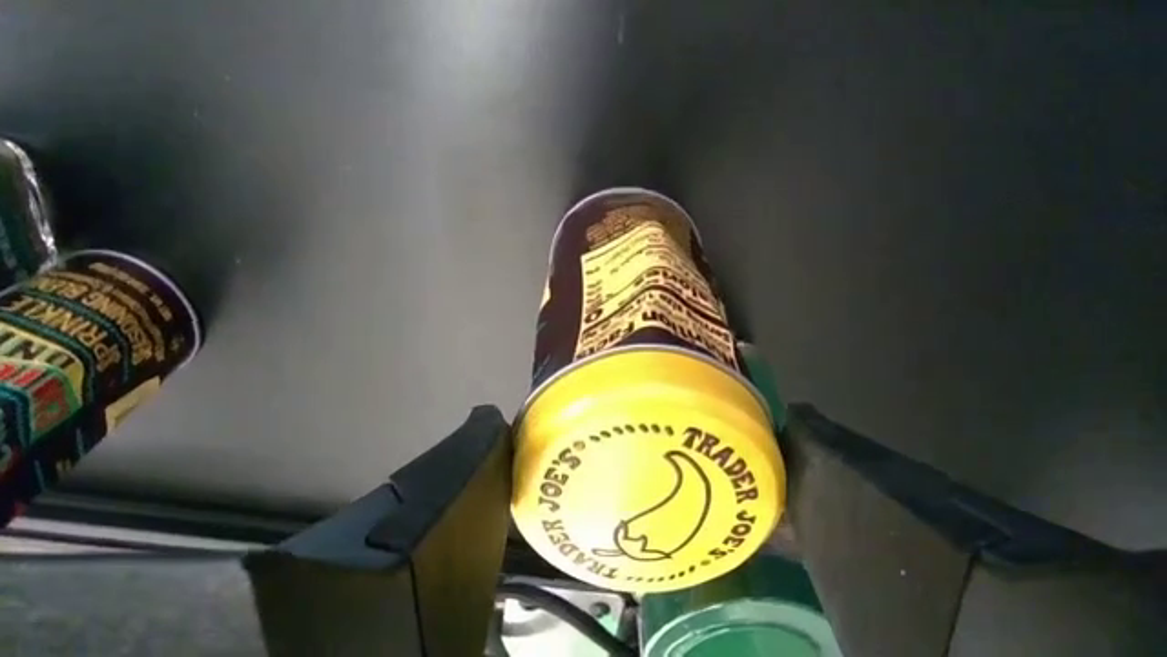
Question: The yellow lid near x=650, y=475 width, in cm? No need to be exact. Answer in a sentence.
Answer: To grasp the yellow lid near x=650, y=475, the gripper must open about 4 cm.

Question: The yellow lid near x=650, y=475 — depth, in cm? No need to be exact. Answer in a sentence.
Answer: Relative to the camera, the yellow lid near x=650, y=475 sits at a depth of 9 cm.

